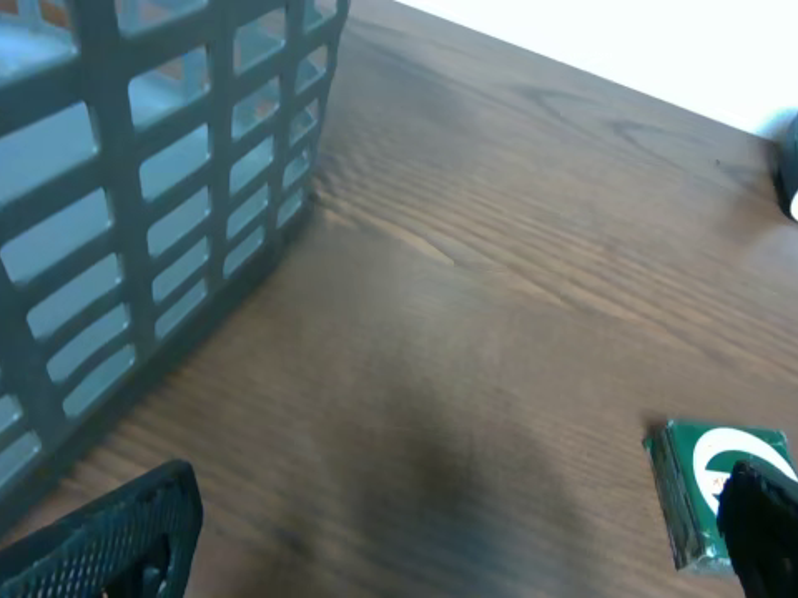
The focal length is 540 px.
How big is the gap between the gripper tips and the green box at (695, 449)? Round it.
Answer: 19 centimeters
